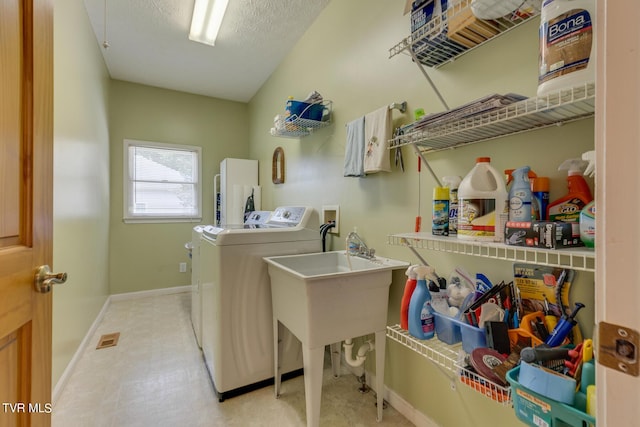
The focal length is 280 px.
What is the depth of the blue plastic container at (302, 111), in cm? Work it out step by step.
Edges: (285, 108), (323, 111)
Real span ≈ 29.7 cm
Span in pixels = √((323 - 285)² + (111 - 108)²) = 38 px
Depth = focal length · real span / span in pixels = 280 · 29.7 / 38 = 218.8 cm
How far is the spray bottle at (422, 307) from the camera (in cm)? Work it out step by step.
Edges: (421, 266), (421, 339)
Real span ≈ 30.7 cm
Span in pixels = 339 - 266 = 73 px
Depth = focal length · real span / span in pixels = 280 · 30.7 / 73 = 117.8 cm
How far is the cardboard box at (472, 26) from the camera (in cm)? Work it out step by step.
Edges: (448, 9), (484, 42)
Real span ≈ 18.3 cm
Span in pixels = √((484 - 448)² + (42 - 9)²) = 49 px
Depth = focal length · real span / span in pixels = 280 · 18.3 / 49 = 104.6 cm
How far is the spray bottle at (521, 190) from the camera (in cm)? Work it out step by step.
Edges: (520, 167), (520, 221)
Real span ≈ 17.0 cm
Span in pixels = 221 - 167 = 54 px
Depth = focal length · real span / span in pixels = 280 · 17.0 / 54 = 88.1 cm
